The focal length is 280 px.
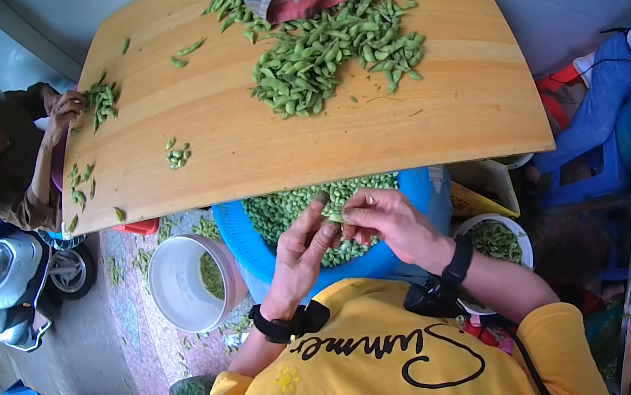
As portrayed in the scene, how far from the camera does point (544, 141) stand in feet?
1.13

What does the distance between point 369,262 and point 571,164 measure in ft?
4.33

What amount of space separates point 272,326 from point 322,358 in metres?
0.13

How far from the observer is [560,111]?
0.93m

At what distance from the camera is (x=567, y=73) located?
0.79m

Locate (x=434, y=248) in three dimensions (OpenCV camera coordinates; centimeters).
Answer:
(13.0, 5.6, 28.3)

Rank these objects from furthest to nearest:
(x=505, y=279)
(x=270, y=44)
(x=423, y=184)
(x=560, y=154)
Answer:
(x=560, y=154) > (x=423, y=184) > (x=270, y=44) > (x=505, y=279)

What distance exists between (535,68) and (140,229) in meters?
2.03

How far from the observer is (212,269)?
3.609 feet

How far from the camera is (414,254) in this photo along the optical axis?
294mm

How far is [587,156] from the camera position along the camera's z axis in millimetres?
946

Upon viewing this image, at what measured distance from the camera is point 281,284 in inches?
12.15

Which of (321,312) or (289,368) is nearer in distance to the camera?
(289,368)

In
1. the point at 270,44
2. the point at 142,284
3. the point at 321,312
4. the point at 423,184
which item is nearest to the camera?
the point at 321,312

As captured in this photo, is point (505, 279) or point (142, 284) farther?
point (142, 284)

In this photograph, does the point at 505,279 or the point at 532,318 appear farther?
the point at 505,279

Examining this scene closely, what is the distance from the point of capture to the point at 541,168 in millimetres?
934

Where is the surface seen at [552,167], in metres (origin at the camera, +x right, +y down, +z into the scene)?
(1.043, -0.146, 0.906)

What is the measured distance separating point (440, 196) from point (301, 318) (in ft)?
1.25

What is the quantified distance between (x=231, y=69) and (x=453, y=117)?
1.187 ft

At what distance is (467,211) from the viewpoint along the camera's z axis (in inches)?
32.74

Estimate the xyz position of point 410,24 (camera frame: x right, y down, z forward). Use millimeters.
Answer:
(150, -302, 394)

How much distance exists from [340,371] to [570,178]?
1602 mm
